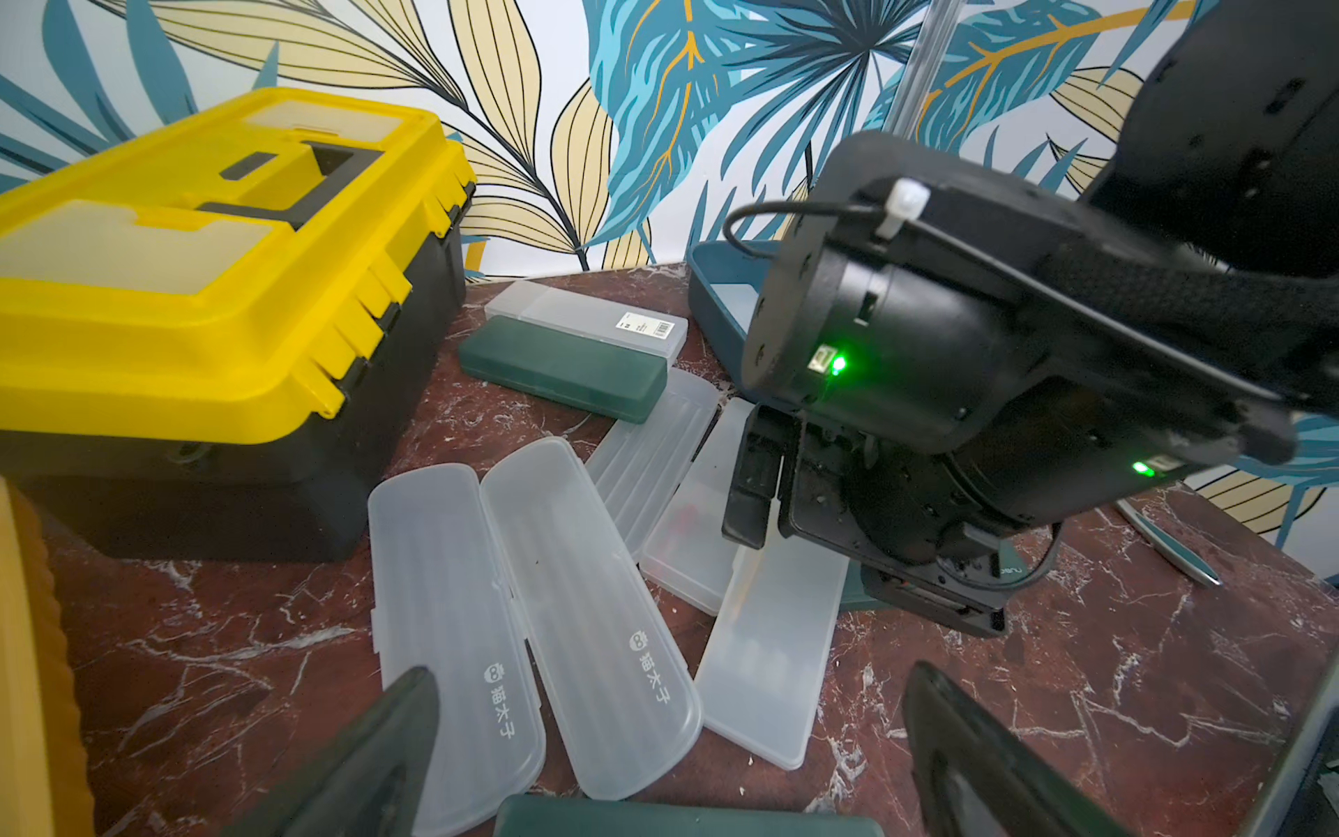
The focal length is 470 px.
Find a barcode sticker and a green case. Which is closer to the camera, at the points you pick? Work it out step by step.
Barcode sticker: pixel (639, 323), depth ≈ 49.7 cm
Green case: pixel (574, 370), depth ≈ 43.2 cm
Comparison: 43.2 < 49.7
Answer: green case
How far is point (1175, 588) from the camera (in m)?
0.422
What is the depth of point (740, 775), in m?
0.277
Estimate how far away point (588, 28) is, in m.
0.515
